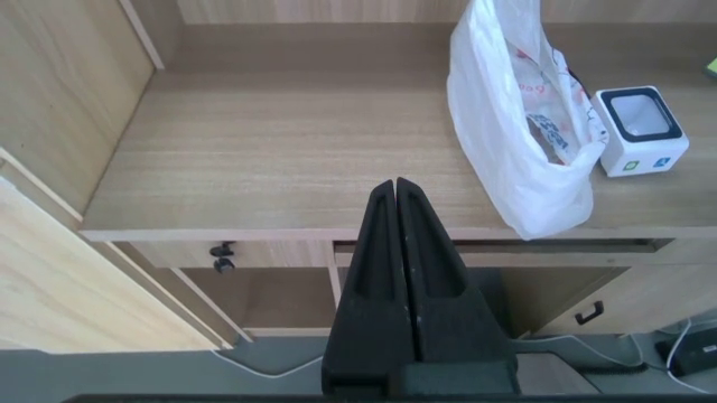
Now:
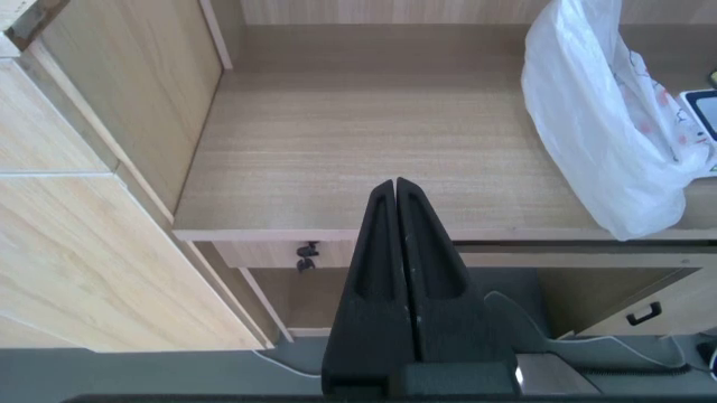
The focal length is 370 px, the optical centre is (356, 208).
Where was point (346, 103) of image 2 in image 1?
[273, 103]
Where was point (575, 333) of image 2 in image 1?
[531, 332]
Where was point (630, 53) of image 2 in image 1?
[553, 51]
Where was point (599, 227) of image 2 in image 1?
[507, 226]
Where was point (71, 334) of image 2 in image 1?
[20, 335]
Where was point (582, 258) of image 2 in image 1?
[506, 257]
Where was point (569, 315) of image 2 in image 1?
[526, 314]
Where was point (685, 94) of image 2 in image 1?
[600, 93]
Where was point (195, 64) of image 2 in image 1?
[115, 64]
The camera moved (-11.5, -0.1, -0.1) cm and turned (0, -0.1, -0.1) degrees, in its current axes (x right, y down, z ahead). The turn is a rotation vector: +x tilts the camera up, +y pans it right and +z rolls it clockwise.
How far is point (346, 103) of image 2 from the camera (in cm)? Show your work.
Match in image 1: (273, 103)
Lens distortion: small
With the camera's turn undone = (273, 103) rotated by (0, 0.1, 0.1) degrees = (274, 103)
Shift in x = 274 - 346 = -72 px
Pixels from centre = 274 - 356 = -82 px
Depth = (focal length * move right - pixels from centre * move ahead) / shift = (370 * (-11.5) - (-82) * (-0.1)) / (-72) = (-4255 - 8.2) / (-72) = -4263.2 / (-72) = 59.2 cm
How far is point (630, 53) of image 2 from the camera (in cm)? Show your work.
Match in image 1: (553, 51)
Lens distortion: small
With the camera's turn undone = (553, 51) rotated by (0, 0.1, 0.1) degrees = (554, 51)
Shift in x = 554 - 630 = -76 px
Pixels from centre = 554 - 356 = 198 px
Depth = (focal length * move right - pixels from centre * move ahead) / shift = (370 * (-11.5) - 198 * (-0.1)) / (-76) = (-4255 - (-19.8)) / (-76) = -4235.2 / (-76) = 55.7 cm
